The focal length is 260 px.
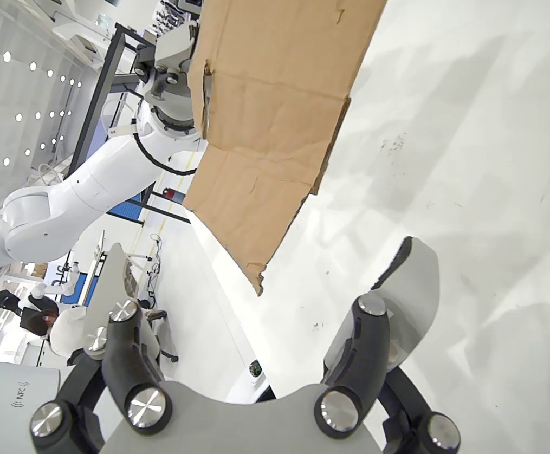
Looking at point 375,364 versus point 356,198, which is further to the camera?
point 356,198

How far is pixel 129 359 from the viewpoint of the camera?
0.065 metres

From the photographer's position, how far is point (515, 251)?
0.163 metres

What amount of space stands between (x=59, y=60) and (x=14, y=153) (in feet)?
6.089

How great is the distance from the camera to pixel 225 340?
139.7cm

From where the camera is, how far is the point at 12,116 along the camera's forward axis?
375.5cm

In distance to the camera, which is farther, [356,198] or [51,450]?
[356,198]

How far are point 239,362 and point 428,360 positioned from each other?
1238 millimetres

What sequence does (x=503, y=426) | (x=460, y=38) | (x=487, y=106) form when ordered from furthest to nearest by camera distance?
(x=460, y=38)
(x=487, y=106)
(x=503, y=426)

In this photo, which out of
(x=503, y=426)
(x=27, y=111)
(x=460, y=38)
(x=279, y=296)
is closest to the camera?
(x=503, y=426)

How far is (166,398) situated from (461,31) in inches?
13.49

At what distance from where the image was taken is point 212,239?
53.0cm

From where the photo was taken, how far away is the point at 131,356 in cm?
6.6

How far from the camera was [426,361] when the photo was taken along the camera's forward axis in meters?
0.181

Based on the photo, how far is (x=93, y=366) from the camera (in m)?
0.073

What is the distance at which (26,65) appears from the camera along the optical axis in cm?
369.4

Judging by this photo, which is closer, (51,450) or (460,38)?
(51,450)

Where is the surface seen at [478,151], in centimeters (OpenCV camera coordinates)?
(14.9, -5.5, 19.8)

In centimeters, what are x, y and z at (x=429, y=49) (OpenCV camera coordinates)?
(15.2, -17.4, 26.1)

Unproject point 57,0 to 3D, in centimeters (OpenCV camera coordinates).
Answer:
(-344.9, -362.0, 370.8)

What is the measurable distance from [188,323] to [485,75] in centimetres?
199.9

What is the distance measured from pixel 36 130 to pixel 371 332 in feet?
20.615

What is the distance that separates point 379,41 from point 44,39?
599.8 centimetres
